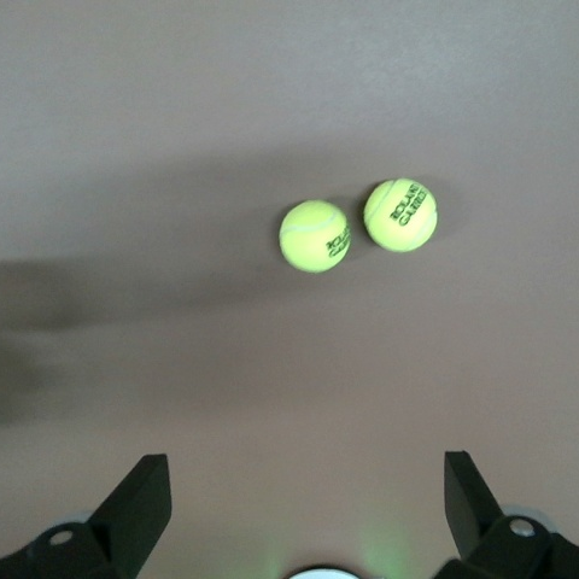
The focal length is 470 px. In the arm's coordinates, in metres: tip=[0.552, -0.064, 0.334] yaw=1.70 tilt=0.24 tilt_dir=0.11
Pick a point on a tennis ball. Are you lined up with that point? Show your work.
Tennis ball: at (315, 235)
Going straight down, the gripper lands at: (323, 247)
Gap right in the image ≈ -0.007 m
Gap up in the image ≈ 0.010 m
Image right, in the arm's axes = (cos(yaw), sin(yaw)) = (cos(1.70), sin(1.70)) = (-0.129, 0.992)
Image up, in the arm's axes = (-sin(yaw), cos(yaw)) = (-0.992, -0.129)
Move = gap right * image right + gap up * image up = -0.007 * (-0.129, 0.992) + 0.010 * (-0.992, -0.129) = (-0.009, -0.008) m
New position = tip + move = (0.552, -0.064) + (-0.009, -0.008) = (0.543, -0.072) m
Distance to move = sqrt((-0.009)^2 + (-0.008)^2) = 0.012 m
Lined up (within 0.02 m)? 0.012 < 0.02, so yes
